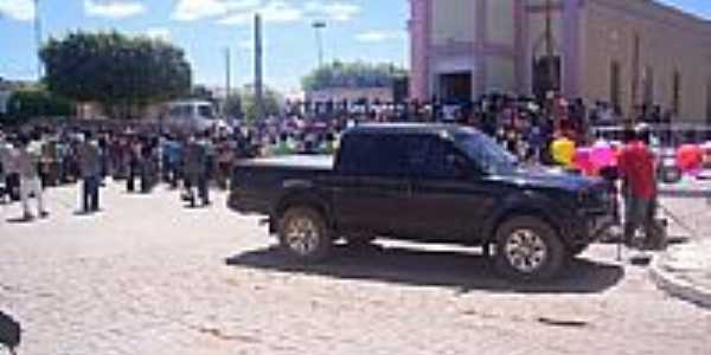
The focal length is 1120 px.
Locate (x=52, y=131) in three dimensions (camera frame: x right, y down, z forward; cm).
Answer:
(-1163, -175, 4309)

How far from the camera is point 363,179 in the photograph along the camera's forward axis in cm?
1421

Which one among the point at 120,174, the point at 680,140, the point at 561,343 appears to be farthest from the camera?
the point at 120,174

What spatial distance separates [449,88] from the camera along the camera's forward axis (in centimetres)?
4200

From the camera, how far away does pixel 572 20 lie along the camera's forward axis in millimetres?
39781

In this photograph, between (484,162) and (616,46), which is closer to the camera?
(484,162)

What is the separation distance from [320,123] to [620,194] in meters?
23.6

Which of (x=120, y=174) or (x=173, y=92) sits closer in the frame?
(x=120, y=174)

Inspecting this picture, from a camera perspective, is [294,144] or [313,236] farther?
[294,144]

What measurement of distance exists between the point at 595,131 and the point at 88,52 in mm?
49646

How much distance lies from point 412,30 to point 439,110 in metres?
8.38

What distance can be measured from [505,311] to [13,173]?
739 inches

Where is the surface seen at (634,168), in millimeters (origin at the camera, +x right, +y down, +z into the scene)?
(3742, -119, 15039)

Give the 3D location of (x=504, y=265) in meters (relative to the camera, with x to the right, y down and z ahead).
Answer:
(1.72, 1.02, 13.01)

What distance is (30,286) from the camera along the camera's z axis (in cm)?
1282

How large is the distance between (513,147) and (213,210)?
8.48 meters

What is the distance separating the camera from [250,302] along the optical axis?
38.3 feet

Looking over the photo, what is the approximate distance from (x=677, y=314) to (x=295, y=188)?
5622 millimetres

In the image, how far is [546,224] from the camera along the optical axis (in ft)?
41.9

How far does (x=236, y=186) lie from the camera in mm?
15414

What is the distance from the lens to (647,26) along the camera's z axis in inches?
1847

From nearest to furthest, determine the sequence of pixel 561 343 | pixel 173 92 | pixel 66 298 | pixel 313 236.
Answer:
pixel 561 343
pixel 66 298
pixel 313 236
pixel 173 92

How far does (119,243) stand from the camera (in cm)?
1720
